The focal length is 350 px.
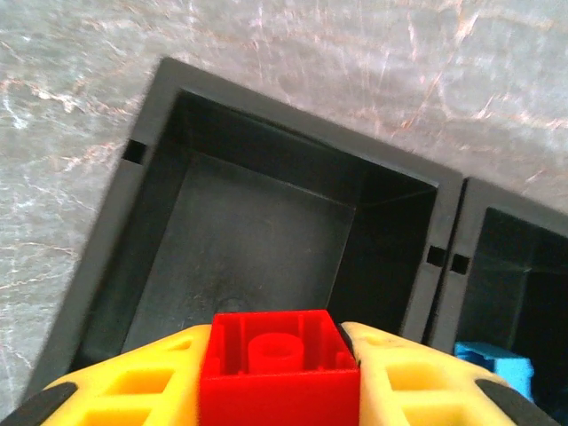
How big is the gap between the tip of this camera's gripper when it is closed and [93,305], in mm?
62

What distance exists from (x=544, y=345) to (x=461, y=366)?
0.585 feet

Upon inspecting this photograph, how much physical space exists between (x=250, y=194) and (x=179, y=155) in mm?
48

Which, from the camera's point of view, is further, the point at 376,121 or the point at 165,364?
the point at 376,121

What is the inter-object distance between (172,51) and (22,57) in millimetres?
77

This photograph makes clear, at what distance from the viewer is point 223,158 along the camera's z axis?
0.620 feet

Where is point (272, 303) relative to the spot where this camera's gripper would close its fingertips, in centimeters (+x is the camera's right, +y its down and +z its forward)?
(-0.5, 1.4, 9.8)

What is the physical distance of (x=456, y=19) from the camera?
231 millimetres

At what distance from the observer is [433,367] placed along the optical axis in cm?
6.9

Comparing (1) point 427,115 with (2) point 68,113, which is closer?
(2) point 68,113

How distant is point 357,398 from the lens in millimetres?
70

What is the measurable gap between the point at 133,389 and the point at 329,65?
0.199 meters

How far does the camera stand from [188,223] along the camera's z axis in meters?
0.187

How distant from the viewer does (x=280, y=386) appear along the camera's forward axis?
68mm

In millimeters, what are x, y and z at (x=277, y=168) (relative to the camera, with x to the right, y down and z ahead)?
(-1, -23, 176)

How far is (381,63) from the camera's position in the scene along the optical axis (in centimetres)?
21.9

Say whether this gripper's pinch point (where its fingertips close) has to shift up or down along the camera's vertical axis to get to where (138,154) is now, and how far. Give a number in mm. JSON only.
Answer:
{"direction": "up", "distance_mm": 54}

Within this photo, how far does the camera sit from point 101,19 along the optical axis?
0.627ft

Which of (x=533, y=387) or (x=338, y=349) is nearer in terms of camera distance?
(x=338, y=349)

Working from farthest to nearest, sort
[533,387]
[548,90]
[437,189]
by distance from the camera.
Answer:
[548,90] > [533,387] > [437,189]

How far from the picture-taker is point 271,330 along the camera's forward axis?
88mm

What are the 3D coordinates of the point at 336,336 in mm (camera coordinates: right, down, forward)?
(13, 29, 81)

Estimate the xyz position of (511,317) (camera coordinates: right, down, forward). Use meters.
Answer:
(0.145, 0.065, 0.217)

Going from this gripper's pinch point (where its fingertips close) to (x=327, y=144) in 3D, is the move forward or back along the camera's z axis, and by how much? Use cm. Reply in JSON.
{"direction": "forward", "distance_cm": 3.3}

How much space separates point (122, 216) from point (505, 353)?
20.6 cm

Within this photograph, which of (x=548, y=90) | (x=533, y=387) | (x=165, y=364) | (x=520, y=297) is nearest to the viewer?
(x=165, y=364)

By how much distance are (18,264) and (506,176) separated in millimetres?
290
